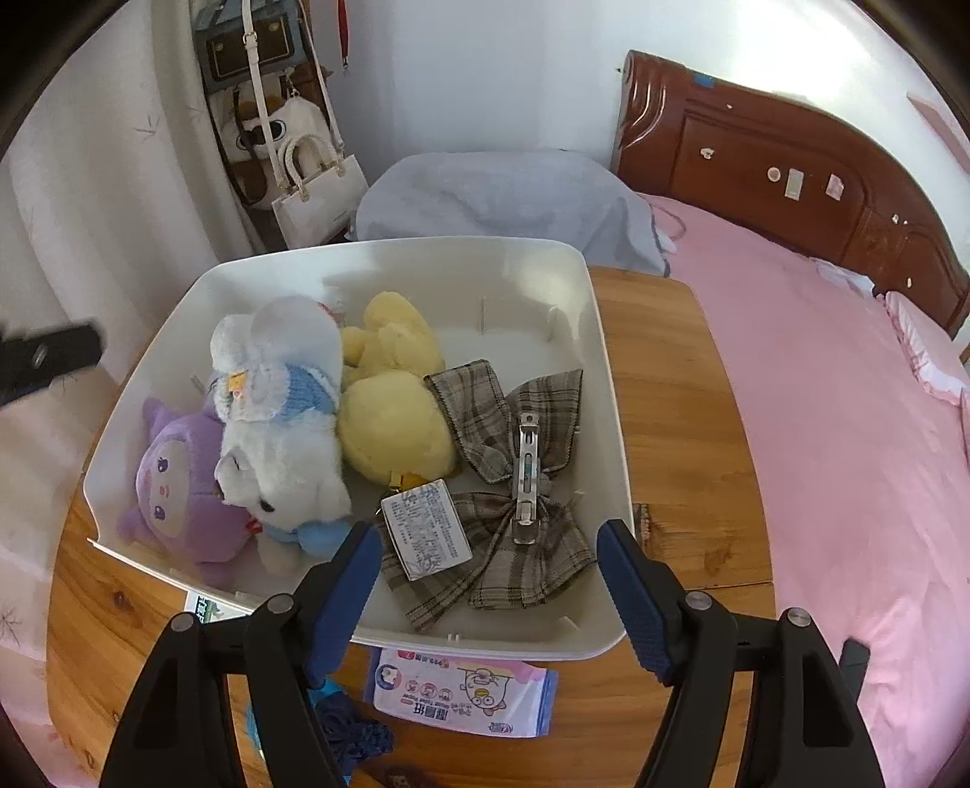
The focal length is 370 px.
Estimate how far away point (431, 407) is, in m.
0.191
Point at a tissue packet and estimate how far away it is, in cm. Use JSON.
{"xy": [467, 691], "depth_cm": 12.6}
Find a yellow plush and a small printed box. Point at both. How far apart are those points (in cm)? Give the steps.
Yellow plush: at (394, 425), depth ≈ 18.3 cm
Small printed box: at (425, 528), depth ≈ 16.4 cm
Gap in the image plane ≈ 5.0 cm
Depth gap = 18.3 - 16.4 = 1.9 cm
Straight-line distance = √(gap in the image plane² + depth gap²) = √(5.0² + 1.9²) = 5.3 cm
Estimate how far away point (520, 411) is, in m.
0.226
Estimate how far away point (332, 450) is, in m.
0.166
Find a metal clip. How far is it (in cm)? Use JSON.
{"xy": [527, 473], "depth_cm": 20.1}
